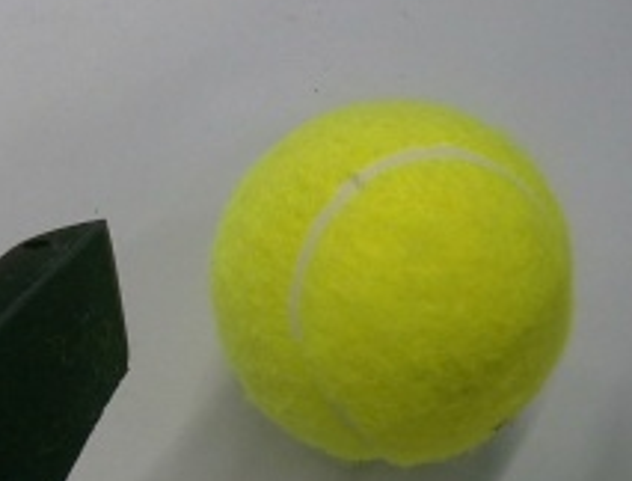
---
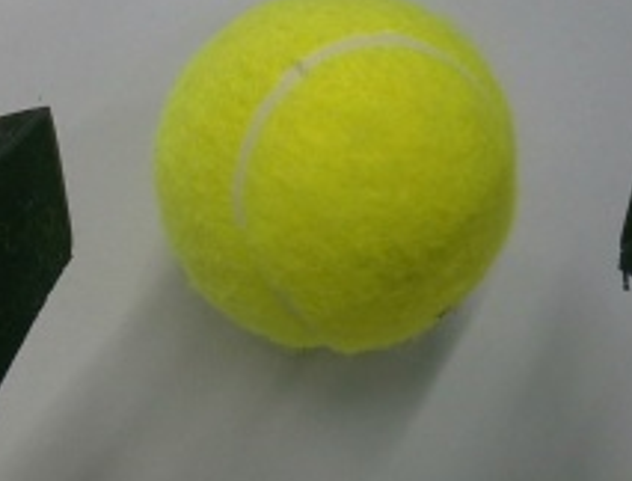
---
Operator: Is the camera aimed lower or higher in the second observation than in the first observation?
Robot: lower
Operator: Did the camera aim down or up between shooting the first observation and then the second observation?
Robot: down
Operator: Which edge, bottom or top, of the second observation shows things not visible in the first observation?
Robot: bottom
